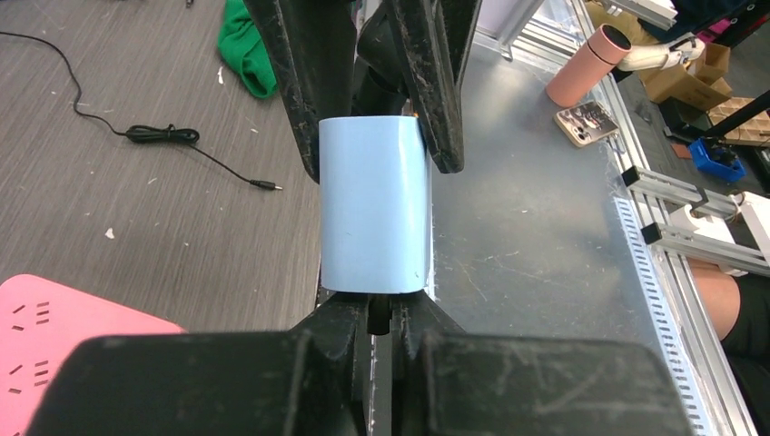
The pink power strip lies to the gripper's left.
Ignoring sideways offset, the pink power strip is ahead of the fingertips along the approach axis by 4.1 cm.
